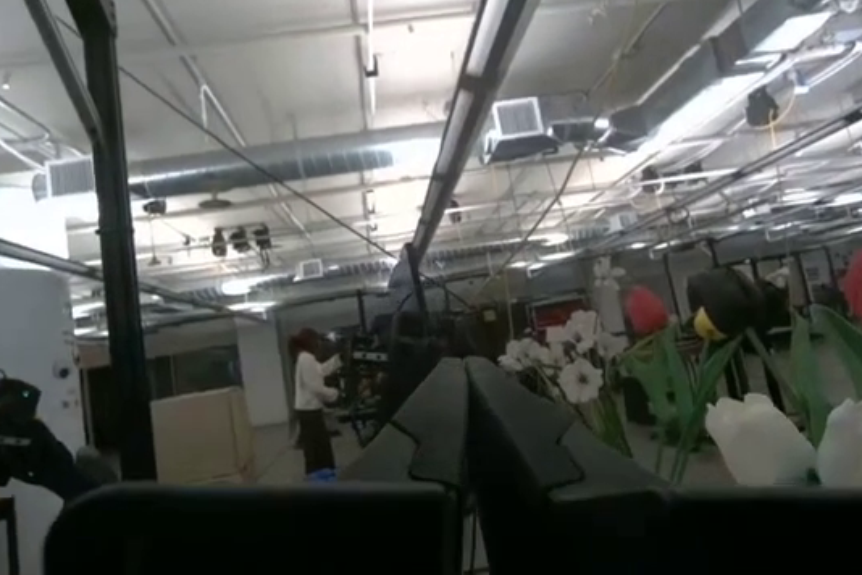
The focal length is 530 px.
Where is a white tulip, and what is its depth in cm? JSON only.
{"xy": [769, 453], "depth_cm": 21.9}
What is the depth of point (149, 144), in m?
3.689
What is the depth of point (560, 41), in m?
3.460
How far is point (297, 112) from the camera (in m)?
3.715
